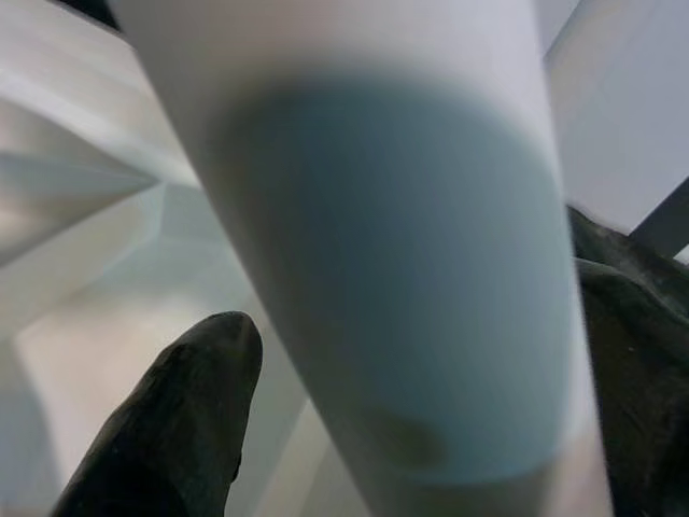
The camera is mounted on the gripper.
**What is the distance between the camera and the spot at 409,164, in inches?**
about 2.5 in

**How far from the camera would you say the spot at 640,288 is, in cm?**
about 7.1 cm

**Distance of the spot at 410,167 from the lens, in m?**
about 0.063 m

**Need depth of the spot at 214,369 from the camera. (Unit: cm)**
about 7.3 cm

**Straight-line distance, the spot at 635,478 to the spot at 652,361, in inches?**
about 0.7 in

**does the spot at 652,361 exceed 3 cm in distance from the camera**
yes

